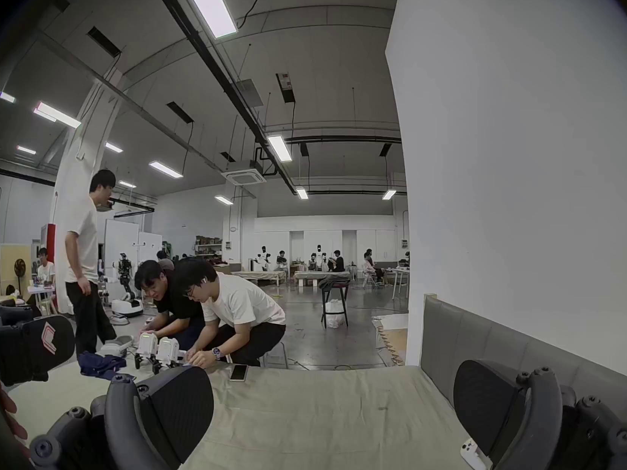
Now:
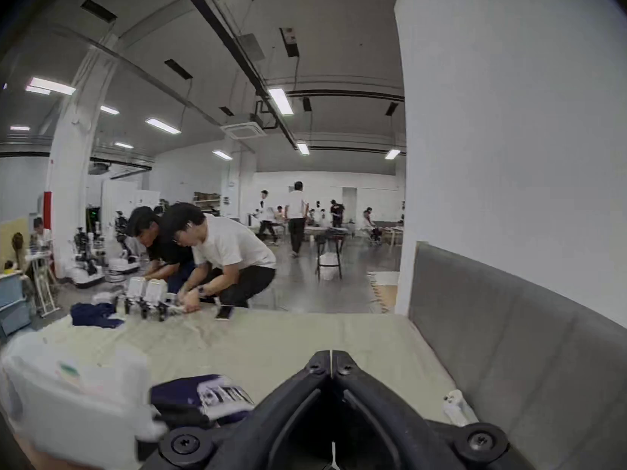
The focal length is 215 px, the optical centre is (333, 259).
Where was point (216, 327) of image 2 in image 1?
[232, 388]
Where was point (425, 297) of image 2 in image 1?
[437, 350]
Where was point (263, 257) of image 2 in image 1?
[273, 314]
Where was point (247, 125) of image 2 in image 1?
[248, 171]
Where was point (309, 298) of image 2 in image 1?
[317, 347]
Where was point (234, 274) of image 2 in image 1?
[246, 333]
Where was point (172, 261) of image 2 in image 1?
[182, 316]
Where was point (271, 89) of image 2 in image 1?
[269, 137]
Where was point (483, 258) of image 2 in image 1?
[492, 315]
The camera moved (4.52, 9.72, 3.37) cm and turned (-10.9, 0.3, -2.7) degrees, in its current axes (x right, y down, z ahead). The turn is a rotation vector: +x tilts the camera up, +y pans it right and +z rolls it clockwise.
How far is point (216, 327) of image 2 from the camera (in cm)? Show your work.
Same point in image 1: (232, 388)
Lens distortion: too large to triangulate
Depth ≈ 83.8 cm
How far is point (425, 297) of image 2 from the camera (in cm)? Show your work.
Same point in image 1: (437, 350)
Lens distortion: too large to triangulate
Depth ≈ 85.2 cm
